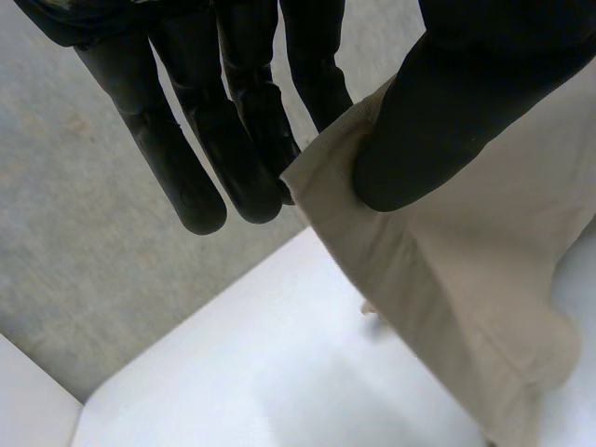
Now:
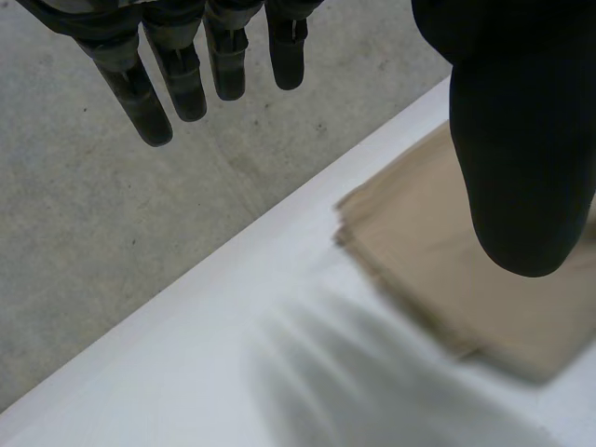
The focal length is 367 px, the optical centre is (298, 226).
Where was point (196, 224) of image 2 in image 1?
[254, 232]
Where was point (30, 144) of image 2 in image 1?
[121, 166]
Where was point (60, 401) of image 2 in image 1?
[159, 382]
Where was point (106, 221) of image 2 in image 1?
[181, 230]
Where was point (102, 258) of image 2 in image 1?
[177, 261]
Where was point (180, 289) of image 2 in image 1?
[244, 290]
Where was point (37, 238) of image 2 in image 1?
[126, 245]
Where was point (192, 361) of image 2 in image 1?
[281, 360]
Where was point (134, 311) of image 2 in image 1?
[202, 306]
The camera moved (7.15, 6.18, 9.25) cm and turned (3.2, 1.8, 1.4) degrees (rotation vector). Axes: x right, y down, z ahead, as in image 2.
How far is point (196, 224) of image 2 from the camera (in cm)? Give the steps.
In image 1: (254, 232)
Lens distortion: small
Corrected for the turn = (254, 232) rotated by (-3.2, -1.8, -1.4) degrees = (243, 254)
Parallax in x = 243 − 196 = 47 px
Pixels from centre = 243 − 298 = -55 px
Depth = (focal length × move right − pixels from centre × move ahead) / parallax = (367 × 7.15 − (-55) × 9.25) / 47 = (2624.05 − (-508.75)) / 47 = 3132.8 / 47 = 66.7 cm
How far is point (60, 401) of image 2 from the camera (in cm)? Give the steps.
In image 1: (159, 382)
Lens distortion: small
Corrected for the turn = (159, 382) rotated by (-3.2, -1.8, -1.4) degrees = (146, 413)
Parallax in x = 146 − 60 = 86 px
Pixels from centre = 146 − 298 = -152 px
Depth = (focal length × move right − pixels from centre × move ahead) / parallax = (367 × 7.15 − (-152) × 9.25) / 86 = (2624.05 − (-1406)) / 86 = 4030.05 / 86 = 46.9 cm
